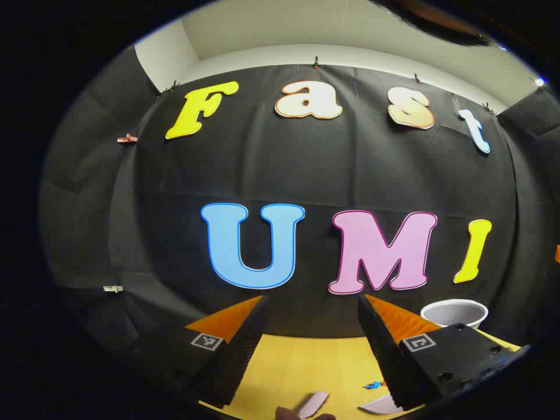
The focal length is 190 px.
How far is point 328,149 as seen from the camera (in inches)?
19.06

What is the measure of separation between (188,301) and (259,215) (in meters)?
0.45

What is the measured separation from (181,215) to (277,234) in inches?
12.55

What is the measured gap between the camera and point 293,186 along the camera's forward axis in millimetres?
494

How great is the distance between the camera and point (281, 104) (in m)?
0.51

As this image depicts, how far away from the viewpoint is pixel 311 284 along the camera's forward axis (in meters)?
0.50

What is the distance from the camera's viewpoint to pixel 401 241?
0.45 metres

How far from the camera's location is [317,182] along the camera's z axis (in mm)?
486

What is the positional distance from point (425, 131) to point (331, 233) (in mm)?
506

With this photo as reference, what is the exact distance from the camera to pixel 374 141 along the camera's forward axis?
0.46 metres

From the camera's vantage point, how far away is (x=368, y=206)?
46.3 centimetres

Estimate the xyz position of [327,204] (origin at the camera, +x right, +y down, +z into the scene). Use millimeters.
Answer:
(125, -17, 481)

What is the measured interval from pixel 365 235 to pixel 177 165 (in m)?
0.64

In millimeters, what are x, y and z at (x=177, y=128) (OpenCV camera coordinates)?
(-398, -342, 563)

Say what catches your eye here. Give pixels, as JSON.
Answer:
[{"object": "small blue scrap", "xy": [373, 385]}]
